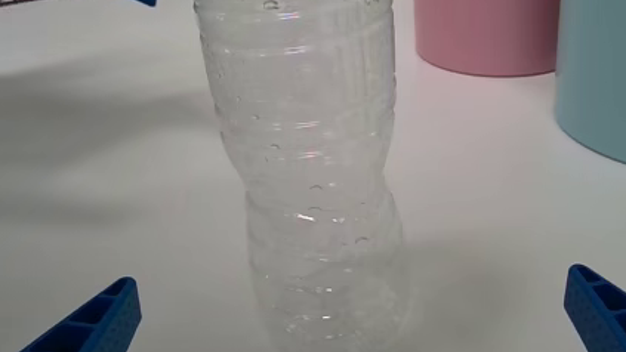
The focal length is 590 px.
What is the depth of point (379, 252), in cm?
21.8
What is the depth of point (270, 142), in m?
0.179
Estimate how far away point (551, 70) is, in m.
0.476
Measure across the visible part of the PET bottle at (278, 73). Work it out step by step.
Physical span ≈ 5.9 cm
Edges: (208, 77), (394, 68)
Span in the image = √((394 − 208)² + (77 − 68)²) = 186 px
